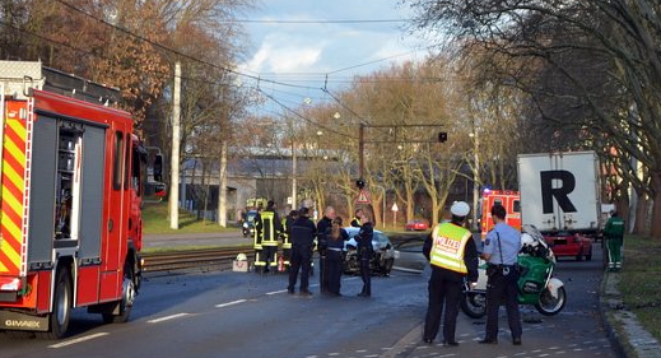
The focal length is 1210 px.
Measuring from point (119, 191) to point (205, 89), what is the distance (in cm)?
5094

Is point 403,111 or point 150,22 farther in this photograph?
point 403,111

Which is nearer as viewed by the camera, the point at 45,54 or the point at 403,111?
the point at 45,54

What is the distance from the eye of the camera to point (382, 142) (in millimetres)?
75110

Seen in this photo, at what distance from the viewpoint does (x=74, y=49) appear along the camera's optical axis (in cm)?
4871

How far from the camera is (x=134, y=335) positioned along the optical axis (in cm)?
1560

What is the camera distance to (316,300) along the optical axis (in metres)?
22.3

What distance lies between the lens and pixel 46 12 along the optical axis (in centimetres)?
4660

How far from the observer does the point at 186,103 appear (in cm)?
6738

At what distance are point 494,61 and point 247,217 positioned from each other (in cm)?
3580

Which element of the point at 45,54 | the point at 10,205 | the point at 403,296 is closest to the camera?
the point at 10,205

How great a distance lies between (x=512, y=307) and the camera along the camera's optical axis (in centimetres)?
1545

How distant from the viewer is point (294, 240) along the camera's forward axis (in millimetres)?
23359

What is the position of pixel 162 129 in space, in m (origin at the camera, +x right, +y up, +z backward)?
(-9.51, 2.81, -68.30)

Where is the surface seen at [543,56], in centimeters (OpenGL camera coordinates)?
(559, 321, -3175)

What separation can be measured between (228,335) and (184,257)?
21097 mm

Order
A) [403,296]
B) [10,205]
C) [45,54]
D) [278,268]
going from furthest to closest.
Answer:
[45,54], [278,268], [403,296], [10,205]

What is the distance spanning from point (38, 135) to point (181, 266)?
1950 centimetres

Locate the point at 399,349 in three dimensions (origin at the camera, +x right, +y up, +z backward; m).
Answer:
(0.84, -2.08, -14.69)

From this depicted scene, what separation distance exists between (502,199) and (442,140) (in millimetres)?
7199

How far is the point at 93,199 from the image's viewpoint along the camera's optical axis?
15566 millimetres

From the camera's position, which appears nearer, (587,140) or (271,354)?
(271,354)

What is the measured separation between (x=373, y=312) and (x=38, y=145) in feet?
26.1
